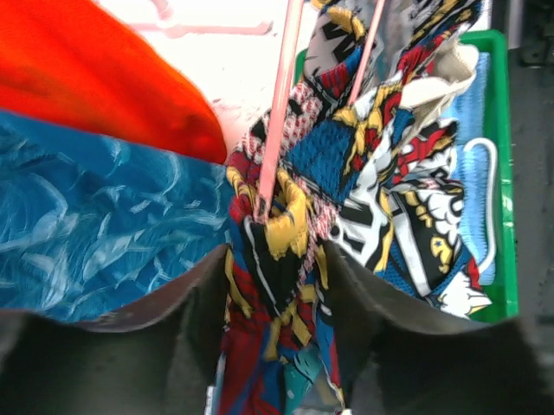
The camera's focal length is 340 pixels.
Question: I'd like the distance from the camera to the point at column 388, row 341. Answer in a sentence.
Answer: The point at column 388, row 341 appears at a camera distance of 6.3 cm.

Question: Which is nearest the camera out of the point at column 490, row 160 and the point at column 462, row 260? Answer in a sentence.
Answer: Depth-wise, of the point at column 490, row 160 and the point at column 462, row 260, the nearer is the point at column 462, row 260.

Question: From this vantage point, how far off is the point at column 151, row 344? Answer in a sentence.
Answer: Relative to the camera, the point at column 151, row 344 sits at a depth of 6.0 cm.

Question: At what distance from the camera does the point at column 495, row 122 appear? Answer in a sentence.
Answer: From the lens, the point at column 495, row 122 is about 37.7 cm away.

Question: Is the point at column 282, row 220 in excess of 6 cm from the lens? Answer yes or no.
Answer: yes

